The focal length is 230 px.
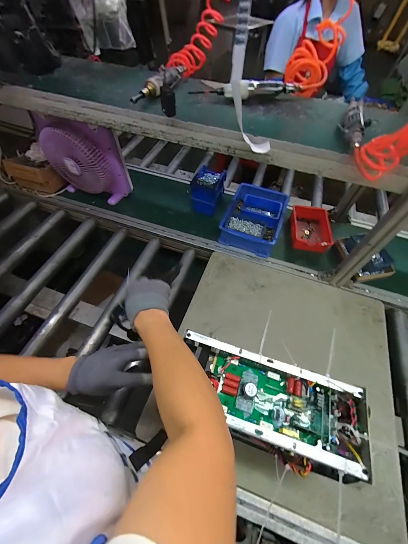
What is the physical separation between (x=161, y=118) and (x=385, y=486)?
3.334ft

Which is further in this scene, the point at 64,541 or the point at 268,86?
the point at 268,86

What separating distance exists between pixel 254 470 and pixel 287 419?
0.694 ft

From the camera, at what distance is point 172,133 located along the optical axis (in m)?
0.605

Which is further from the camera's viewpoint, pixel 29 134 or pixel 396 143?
pixel 29 134

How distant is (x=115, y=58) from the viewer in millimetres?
797

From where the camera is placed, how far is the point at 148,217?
0.980m

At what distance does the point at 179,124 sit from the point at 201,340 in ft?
1.778

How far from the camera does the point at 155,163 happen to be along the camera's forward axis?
1.438 m

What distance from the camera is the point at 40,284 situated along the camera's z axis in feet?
2.551

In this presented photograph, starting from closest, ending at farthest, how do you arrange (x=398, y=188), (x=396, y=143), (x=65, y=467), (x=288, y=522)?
(x=65, y=467) < (x=396, y=143) < (x=288, y=522) < (x=398, y=188)

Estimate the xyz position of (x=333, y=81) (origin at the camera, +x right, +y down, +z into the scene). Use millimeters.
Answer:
(764, -1127, 1338)

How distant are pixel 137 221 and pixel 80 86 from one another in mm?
460

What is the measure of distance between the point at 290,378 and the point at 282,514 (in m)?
0.306

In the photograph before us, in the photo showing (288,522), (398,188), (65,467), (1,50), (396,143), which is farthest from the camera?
(1,50)

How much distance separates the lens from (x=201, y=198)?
2.989ft

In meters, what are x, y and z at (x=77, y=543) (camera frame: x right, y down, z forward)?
(-0.074, 0.158, 0.132)

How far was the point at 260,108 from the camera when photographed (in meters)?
0.654

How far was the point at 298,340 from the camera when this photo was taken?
0.650 meters

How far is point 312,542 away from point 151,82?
1107 mm

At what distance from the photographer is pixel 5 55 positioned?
66.4cm

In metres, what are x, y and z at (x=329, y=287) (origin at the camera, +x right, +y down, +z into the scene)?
(0.433, 0.053, 0.780)

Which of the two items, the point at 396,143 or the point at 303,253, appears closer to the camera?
the point at 396,143
